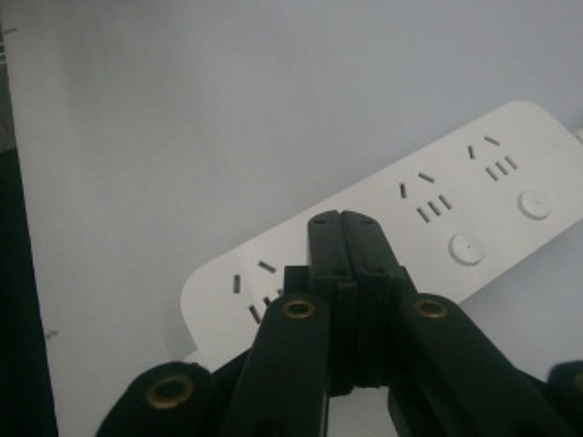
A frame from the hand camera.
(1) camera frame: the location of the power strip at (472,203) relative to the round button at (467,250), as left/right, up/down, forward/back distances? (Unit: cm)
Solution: right 0.7 cm, then up 2.1 cm, then forward 1.1 cm
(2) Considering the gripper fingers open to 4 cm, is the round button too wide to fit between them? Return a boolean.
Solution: false
